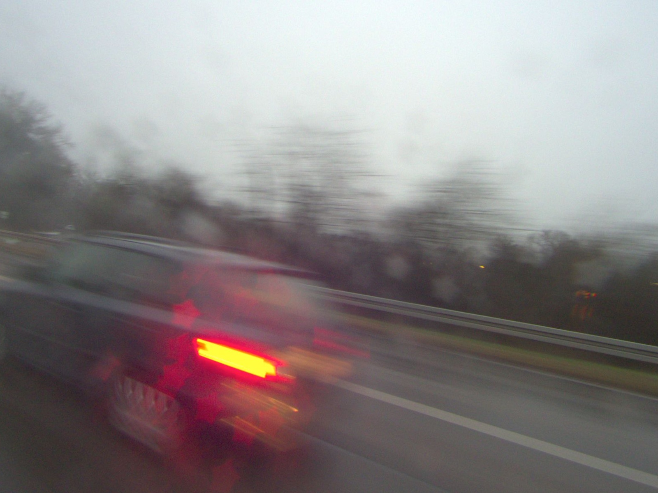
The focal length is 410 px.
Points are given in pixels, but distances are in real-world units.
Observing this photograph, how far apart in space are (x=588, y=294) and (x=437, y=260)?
5807 millimetres

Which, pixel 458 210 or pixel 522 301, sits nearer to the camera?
pixel 522 301

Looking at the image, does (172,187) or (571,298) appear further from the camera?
(172,187)

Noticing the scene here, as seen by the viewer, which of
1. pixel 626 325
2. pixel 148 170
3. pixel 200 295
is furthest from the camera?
pixel 148 170

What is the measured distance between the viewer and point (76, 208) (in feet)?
107

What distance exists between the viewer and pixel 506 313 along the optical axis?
15961 mm

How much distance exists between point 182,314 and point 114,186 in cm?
2916

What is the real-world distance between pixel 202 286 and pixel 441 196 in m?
19.4

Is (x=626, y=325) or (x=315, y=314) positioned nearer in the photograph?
(x=315, y=314)

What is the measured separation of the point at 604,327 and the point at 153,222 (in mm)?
27142

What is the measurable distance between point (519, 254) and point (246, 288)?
16.4 meters

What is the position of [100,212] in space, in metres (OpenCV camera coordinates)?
(-17.43, -2.52, 30.60)

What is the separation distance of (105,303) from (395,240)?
17110 millimetres

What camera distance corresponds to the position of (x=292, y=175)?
17.7m

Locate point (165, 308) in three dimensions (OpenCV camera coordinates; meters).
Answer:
(-1.10, 0.41, 2.70)

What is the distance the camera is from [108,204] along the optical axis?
30.6 m

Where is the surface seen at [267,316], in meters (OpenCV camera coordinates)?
(-0.37, 0.40, 2.40)

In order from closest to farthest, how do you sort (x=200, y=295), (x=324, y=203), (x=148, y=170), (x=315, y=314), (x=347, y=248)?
(x=315, y=314) → (x=200, y=295) → (x=347, y=248) → (x=324, y=203) → (x=148, y=170)

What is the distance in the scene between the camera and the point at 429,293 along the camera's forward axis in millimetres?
19442

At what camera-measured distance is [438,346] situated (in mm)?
8729

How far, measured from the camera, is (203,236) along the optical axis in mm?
22989

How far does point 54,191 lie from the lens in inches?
2550

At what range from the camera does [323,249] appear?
71.5ft
